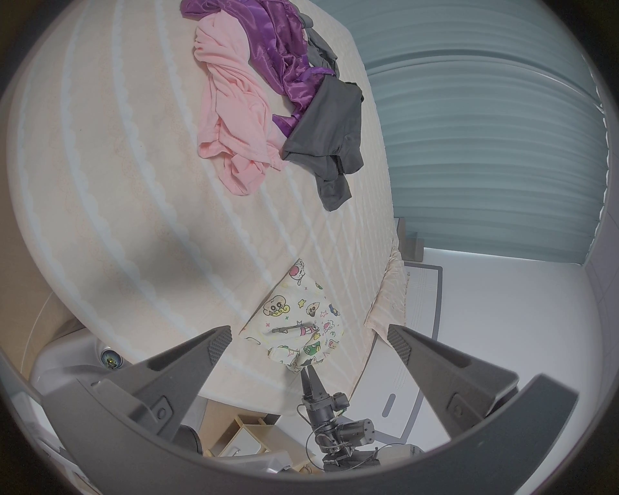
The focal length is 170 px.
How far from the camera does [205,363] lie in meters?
0.062

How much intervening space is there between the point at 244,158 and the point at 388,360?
1296 millimetres

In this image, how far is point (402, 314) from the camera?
108.3cm

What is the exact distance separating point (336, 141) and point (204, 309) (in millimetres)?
432

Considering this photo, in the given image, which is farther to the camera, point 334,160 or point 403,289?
point 403,289

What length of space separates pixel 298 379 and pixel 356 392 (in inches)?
30.09

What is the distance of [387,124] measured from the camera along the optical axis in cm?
108.7

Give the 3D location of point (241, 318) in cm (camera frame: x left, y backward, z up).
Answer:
(11.3, -26.0, -12.0)

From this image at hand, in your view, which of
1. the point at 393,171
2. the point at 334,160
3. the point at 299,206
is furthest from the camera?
the point at 393,171

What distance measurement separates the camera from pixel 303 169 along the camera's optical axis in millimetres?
356

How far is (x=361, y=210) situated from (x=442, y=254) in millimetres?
1455

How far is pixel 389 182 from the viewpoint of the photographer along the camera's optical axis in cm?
112.8

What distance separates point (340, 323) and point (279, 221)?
1.127 feet

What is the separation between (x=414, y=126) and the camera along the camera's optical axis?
98.8 cm

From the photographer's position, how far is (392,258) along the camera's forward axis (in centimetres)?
114.4

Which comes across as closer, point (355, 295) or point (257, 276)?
point (257, 276)

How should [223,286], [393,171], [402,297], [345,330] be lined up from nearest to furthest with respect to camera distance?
[223,286] < [345,330] < [402,297] < [393,171]

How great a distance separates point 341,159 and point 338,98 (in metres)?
0.150

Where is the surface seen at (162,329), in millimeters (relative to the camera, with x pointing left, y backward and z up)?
(189, -160, -107)

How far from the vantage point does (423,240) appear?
1.647 m

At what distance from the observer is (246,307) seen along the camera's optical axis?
0.267 meters

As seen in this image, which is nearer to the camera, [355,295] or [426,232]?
[355,295]

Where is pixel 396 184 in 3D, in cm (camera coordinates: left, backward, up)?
(-81.6, -139.2, 59.1)
